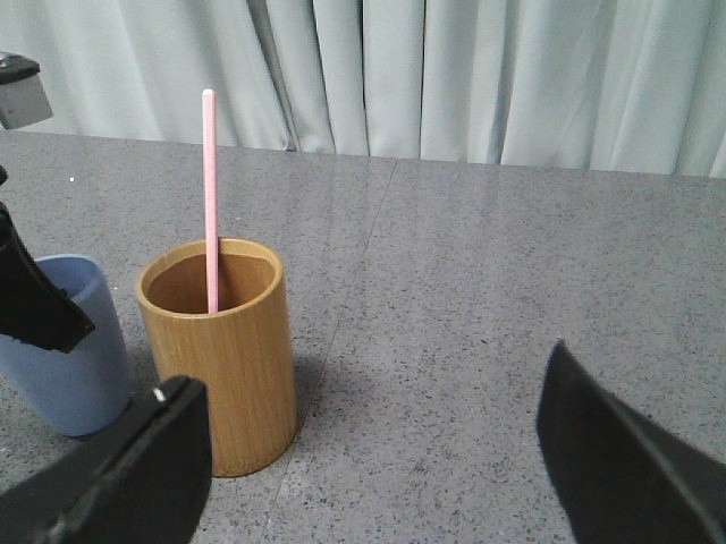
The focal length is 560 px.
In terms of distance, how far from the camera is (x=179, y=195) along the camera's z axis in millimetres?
688

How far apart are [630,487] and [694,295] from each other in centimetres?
50.3

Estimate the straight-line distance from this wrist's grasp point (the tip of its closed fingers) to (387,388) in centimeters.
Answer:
31.0

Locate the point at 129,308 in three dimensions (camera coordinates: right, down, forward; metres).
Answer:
(-0.206, 0.045, 0.504)

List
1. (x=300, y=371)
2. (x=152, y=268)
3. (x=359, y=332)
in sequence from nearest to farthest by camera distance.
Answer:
(x=152, y=268) → (x=300, y=371) → (x=359, y=332)

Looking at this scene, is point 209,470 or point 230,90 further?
point 230,90

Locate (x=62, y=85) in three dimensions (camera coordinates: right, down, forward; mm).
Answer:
(-434, -254, 826)

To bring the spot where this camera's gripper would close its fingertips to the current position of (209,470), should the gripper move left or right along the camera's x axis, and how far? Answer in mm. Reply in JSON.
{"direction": "left", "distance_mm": 34}

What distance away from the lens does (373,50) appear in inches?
27.73

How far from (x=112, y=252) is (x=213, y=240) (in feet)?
1.007

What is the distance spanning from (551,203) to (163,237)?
0.442m

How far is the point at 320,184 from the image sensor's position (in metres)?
0.709

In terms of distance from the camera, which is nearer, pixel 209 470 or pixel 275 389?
pixel 209 470

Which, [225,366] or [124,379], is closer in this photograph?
[225,366]

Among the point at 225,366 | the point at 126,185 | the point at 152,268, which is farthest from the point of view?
the point at 126,185

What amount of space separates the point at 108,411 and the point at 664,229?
1.844ft

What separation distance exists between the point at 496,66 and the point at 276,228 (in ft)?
1.111

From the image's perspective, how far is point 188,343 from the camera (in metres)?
0.297

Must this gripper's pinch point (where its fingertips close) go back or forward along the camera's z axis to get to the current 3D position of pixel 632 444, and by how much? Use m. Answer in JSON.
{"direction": "back", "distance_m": 0.035}

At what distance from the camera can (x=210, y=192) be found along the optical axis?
0.322m

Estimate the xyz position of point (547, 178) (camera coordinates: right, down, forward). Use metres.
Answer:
(0.239, -0.102, 0.713)

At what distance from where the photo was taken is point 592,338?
46.3cm

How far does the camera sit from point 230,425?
1.092 ft

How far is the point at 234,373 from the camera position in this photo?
1.022 feet

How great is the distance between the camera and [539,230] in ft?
1.991

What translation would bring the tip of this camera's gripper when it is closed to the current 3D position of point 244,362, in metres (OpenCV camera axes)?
(-0.067, 0.025, 0.194)

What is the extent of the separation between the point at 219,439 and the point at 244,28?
1.764 feet
